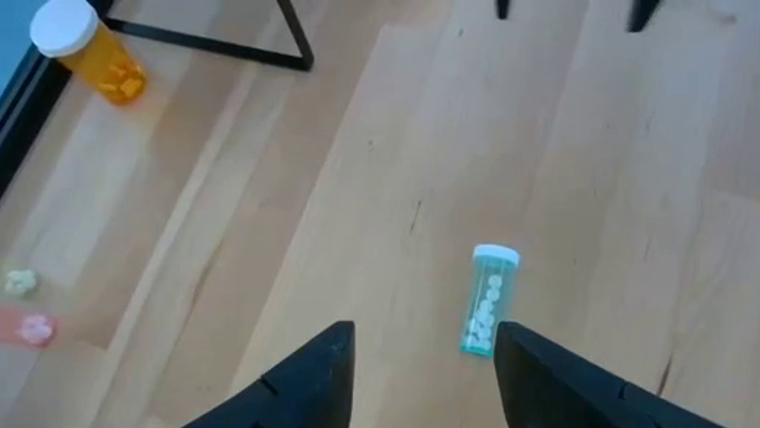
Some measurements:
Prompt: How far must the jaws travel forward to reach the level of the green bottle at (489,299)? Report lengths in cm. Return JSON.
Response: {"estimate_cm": 16.0}

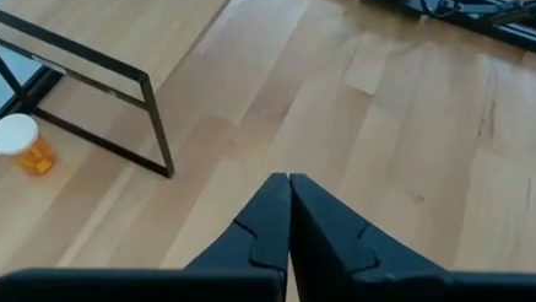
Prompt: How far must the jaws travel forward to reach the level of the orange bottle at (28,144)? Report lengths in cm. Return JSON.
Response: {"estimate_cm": 27.5}

